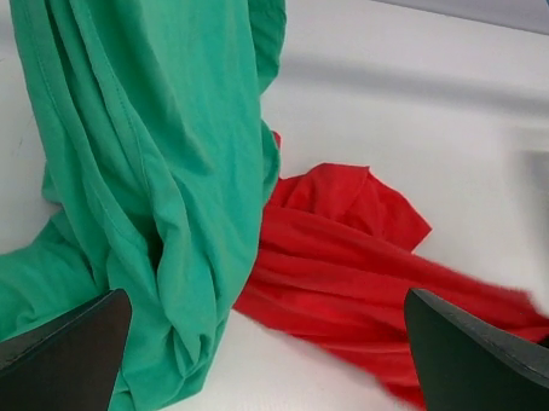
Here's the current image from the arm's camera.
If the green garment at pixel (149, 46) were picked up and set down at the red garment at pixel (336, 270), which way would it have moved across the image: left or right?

Right.

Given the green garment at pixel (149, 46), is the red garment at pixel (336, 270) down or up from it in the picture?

Down.

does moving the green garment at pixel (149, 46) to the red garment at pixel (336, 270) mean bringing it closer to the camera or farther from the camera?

Farther.

